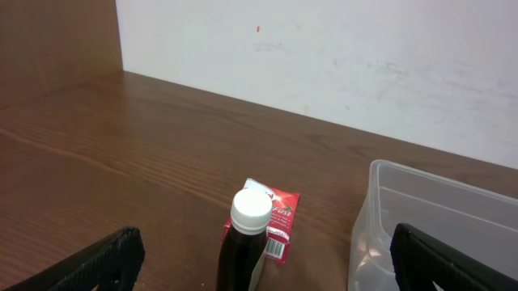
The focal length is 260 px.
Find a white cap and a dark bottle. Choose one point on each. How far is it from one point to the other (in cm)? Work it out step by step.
White cap: at (251, 212), depth ≈ 18.5 cm
Dark bottle: at (244, 246), depth ≈ 19.3 cm
Offset in the image plane ≈ 2.7 cm
Depth offset = 19.3 − 18.5 = 0.8 cm
Distance = √(offset in the image plane² + depth offset²) = √(2.7² + 0.8²) = 2.8 cm
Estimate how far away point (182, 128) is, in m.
0.496
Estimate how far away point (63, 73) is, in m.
0.560
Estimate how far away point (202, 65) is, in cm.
64.4
